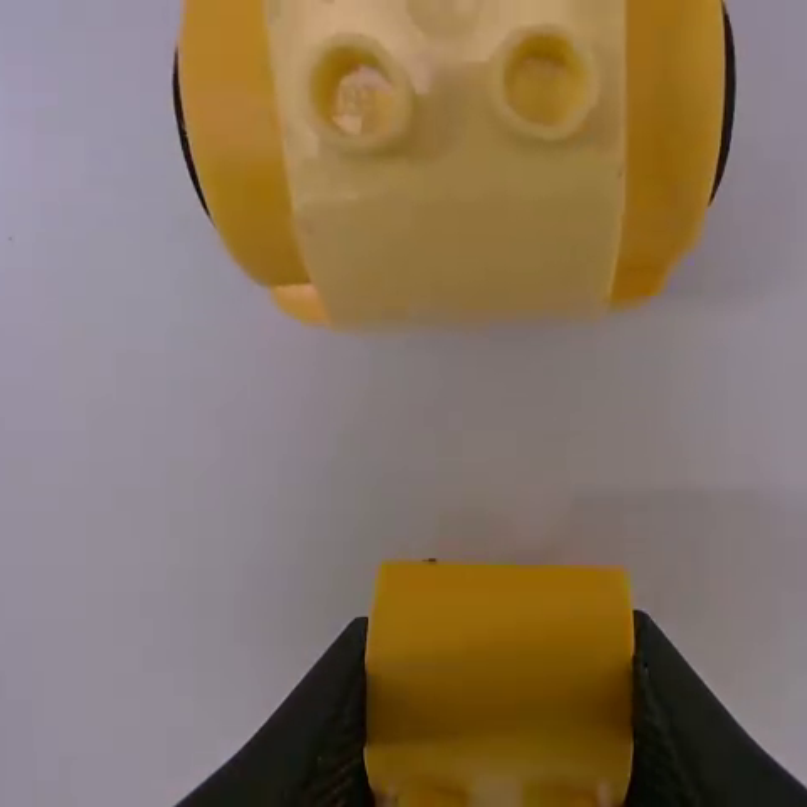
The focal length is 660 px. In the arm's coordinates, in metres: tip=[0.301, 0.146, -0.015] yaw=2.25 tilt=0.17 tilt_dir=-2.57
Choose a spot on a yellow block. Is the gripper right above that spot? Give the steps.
Yellow block: at (496, 671)
Going straight down, the gripper lands at: (496, 652)
Error right in the picture ≈ 0.000 m
Error up in the picture ≈ 0.008 m (measured in the arm's xy plane; from this camera angle, the point appears below the landing spot)
Picture right, in the arm's axes = (cos(yaw), sin(yaw)) = (cos(2.25), sin(2.25)) = (-0.628, 0.778)
Picture up, in the arm's axes = (-sin(yaw), cos(yaw)) = (-0.778, -0.628)
Move = error right × picture right + error up × picture up = 0.000 × (-0.628, 0.778) + 0.008 × (-0.778, -0.628) = (-0.006, -0.005) m
Goal = tip + move = (0.301, 0.146) + (-0.006, -0.005) = (0.295, 0.141) m
Length of the move = √((-0.006)² + (-0.005)²) = 0.008 m
Lined up (within 0.02 m)? 0.008 < 0.02, so yes
